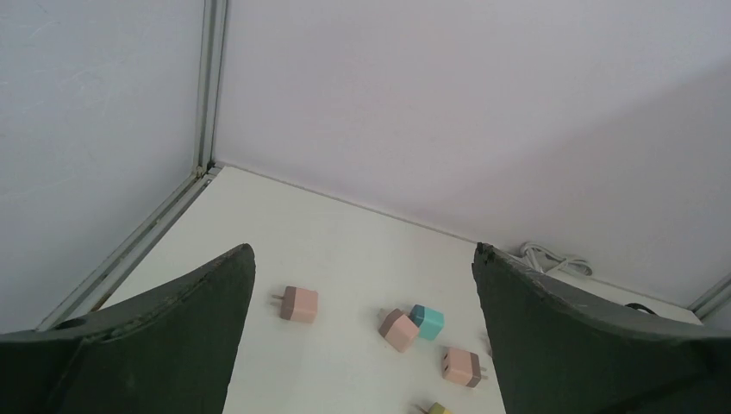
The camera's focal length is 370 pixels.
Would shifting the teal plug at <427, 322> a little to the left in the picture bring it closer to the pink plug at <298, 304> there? yes
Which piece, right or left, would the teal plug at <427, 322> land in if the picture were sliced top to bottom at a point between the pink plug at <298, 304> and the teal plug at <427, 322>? right
